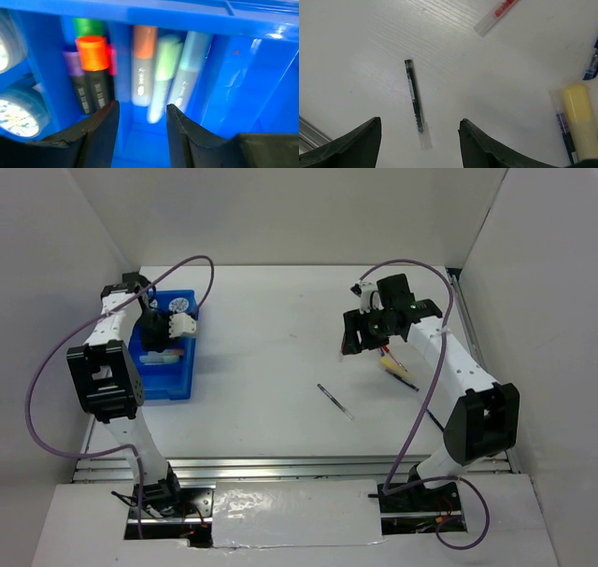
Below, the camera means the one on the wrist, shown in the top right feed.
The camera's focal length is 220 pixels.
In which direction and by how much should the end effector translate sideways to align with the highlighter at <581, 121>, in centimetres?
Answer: right: 18.4 cm
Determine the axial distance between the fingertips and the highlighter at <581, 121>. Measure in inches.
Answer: around 2.2 in
